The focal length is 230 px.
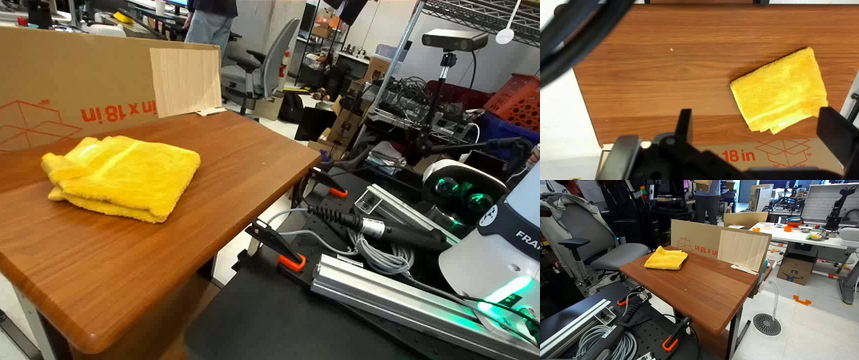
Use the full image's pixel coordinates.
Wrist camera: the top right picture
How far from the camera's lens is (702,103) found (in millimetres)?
530

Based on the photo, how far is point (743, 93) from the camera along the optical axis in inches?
19.77

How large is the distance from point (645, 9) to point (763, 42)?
0.225 m

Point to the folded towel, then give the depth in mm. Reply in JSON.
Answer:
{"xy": [782, 91], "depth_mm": 494}

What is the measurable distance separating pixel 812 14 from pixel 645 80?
0.351m

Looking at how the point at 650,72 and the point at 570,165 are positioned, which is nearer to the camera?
the point at 650,72

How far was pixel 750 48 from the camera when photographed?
45.5cm

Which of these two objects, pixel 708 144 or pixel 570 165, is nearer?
pixel 708 144

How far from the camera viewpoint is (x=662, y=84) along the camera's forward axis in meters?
0.500

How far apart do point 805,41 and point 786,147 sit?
0.282 meters

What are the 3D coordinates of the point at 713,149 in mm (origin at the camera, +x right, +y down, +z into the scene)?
(36, 151, 591)

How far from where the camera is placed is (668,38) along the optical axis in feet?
1.445

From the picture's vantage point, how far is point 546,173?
67.88 inches

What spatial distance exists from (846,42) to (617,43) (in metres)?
0.449

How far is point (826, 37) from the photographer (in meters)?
0.443

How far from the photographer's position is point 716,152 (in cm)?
58.2

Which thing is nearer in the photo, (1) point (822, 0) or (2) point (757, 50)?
(2) point (757, 50)

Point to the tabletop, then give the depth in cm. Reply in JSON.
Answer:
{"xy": [646, 82], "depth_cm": 49.7}

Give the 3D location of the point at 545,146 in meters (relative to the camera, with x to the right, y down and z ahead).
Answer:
(-0.989, 0.365, 1.581)
